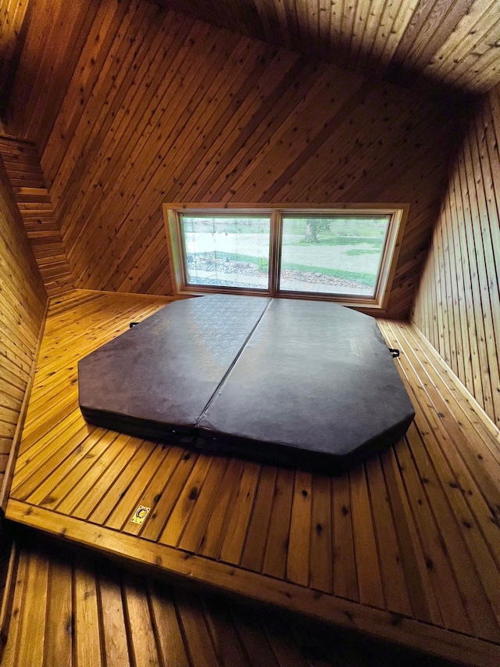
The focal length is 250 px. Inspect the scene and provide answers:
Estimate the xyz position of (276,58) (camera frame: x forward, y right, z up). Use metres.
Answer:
(2.47, 0.26, 2.69)

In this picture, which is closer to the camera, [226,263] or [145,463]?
[145,463]

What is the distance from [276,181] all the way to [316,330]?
73.2 inches

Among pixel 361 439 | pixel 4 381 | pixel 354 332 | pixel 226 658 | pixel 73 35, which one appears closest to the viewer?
pixel 226 658

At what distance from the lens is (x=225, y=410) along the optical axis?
132 cm

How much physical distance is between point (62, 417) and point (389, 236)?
11.4ft

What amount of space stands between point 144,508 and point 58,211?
440 cm

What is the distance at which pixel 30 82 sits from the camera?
311cm

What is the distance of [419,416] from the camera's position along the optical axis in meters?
1.57

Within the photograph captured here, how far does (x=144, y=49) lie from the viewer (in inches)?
107

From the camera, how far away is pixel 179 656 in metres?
0.82

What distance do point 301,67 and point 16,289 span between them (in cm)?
357

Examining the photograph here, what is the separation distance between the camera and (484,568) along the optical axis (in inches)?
34.6

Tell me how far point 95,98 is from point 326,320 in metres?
3.78

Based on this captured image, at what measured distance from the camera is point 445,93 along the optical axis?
2133 mm

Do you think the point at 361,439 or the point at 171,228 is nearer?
the point at 361,439

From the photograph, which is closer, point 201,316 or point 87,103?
point 201,316

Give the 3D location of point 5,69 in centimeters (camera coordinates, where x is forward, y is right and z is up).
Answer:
(306, -296, 319)

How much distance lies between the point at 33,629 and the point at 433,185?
3.97 metres

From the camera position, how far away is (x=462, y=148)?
7.23ft

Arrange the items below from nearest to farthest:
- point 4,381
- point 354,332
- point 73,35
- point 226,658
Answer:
1. point 226,658
2. point 4,381
3. point 354,332
4. point 73,35

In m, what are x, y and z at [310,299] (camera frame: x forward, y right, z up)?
(3.39, 0.81, 0.45)

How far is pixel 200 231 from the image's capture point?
350cm
